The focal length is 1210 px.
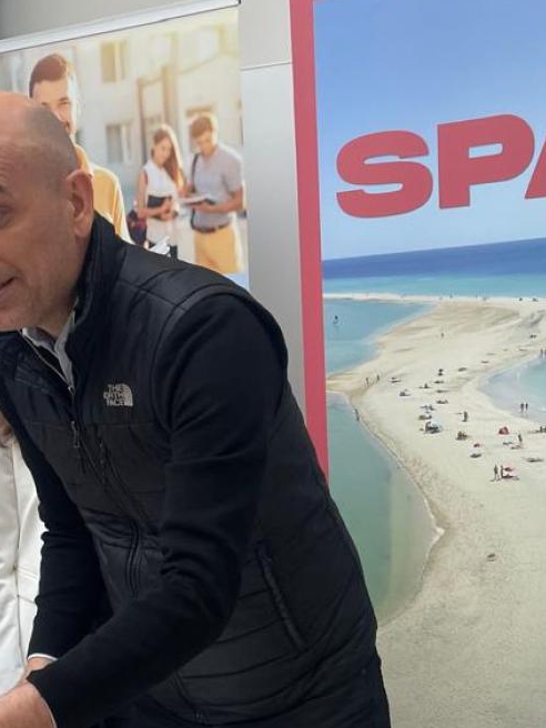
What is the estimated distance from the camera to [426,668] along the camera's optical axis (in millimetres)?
2404

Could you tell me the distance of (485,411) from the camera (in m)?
2.33

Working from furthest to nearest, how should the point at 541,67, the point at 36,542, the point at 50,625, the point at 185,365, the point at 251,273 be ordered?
the point at 251,273, the point at 36,542, the point at 541,67, the point at 50,625, the point at 185,365

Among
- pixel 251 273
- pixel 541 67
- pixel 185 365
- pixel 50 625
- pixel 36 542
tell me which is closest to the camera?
pixel 185 365

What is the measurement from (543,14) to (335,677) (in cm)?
121

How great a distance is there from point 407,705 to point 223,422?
119 cm

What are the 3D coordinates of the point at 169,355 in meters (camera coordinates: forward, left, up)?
(1.51, 0.13, 0.01)

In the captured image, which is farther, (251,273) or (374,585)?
(251,273)

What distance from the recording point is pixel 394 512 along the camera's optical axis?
8.05ft

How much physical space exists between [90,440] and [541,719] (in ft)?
3.68

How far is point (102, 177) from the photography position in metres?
3.02

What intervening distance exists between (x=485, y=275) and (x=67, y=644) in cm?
105

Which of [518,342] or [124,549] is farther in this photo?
[518,342]

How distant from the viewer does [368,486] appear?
249 centimetres

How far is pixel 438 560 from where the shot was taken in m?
2.40

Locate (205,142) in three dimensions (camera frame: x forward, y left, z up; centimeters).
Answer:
(280, 15, 49)

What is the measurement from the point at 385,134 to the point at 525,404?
576mm

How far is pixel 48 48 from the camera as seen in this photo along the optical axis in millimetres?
3070

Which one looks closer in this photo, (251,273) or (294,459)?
(294,459)

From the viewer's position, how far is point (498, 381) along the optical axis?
2317 millimetres

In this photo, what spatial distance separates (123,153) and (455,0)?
38.8 inches

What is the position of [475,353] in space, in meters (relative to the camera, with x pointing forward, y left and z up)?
(2.35, -0.38, 0.02)

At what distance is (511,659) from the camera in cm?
229
